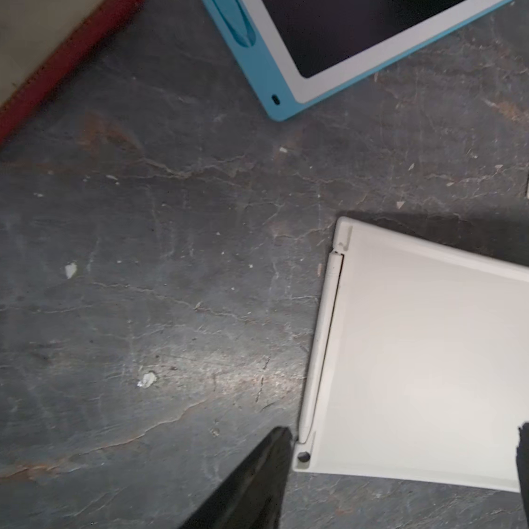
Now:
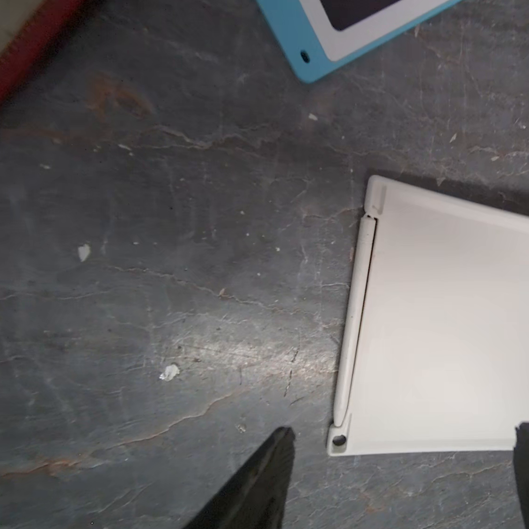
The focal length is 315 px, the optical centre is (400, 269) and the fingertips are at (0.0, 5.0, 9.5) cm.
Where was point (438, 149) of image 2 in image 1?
[398, 177]
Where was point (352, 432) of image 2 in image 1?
[315, 449]
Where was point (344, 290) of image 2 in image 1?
[313, 303]
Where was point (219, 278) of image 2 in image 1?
[196, 292]
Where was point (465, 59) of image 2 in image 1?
[420, 100]
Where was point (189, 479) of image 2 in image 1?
[163, 482]
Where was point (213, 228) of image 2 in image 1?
[191, 247]
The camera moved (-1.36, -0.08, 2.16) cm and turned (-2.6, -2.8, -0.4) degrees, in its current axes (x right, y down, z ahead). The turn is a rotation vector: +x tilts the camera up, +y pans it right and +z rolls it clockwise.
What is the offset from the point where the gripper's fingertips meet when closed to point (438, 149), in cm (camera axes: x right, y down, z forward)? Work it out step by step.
Match in image 1: (398, 177)
Lens distortion: small
Without the rotation = (398, 177) rotated by (2.6, 2.8, 0.4) degrees = (414, 161)
Shift in x = 414 − 438 = -24 px
Pixels from centre = 414 − 400 = 14 px
Depth = (focal length × move right − pixels from centre × move ahead) / shift = (315 × (-1.36) − 14 × 2.16) / (-24) = (-428.4 − 30.24) / (-24) = -458.64 / (-24) = 19.1 cm
Right of the camera ≈ 2.3 cm
Down from the camera ≈ -6.8 cm
Offset = (right, down, depth) − fingertips = (2.3, -6.8, 19.1) − (0.0, 5.0, 9.5) = (2.3, -11.8, 9.6) cm
Between the fingers? no
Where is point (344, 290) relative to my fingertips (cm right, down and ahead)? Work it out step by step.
Match in image 1: (313, 303)
Lens distortion: small
Without the rotation = (313, 303) rotated by (2.6, 2.8, 0.4) degrees = (329, 288)
Shift in x = 329 − 344 = -15 px
Pixels from centre = 329 − 400 = -71 px
Depth = (focal length × move right − pixels from centre × move ahead) / shift = (315 × (-1.36) − (-71) × 2.16) / (-15) = (-428.4 − (-153.36)) / (-15) = -275.04 / (-15) = 18.3 cm
Right of the camera = (x − centre x) × depth / focal length = (344 − 400) × 18.3 / 315 = -3.3 cm
Down from the camera = (y − centre y) × depth / focal length = (290 − 269) × 18.3 / 315 = 1.2 cm
Offset = (right, down, depth) − fingertips = (-3.3, 1.2, 18.3) − (0.0, 5.0, 9.5) = (-3.3, -3.8, 8.8) cm
Between the fingers? no
